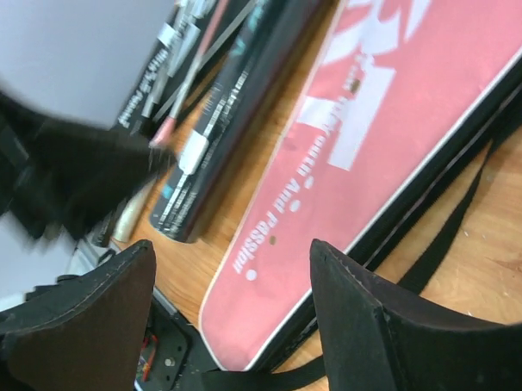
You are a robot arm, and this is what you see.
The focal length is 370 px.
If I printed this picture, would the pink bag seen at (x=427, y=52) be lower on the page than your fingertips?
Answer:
No
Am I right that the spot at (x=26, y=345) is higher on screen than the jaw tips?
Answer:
No
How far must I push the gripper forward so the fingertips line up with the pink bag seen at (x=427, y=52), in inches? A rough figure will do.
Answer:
7
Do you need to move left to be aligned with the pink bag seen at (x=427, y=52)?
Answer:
No
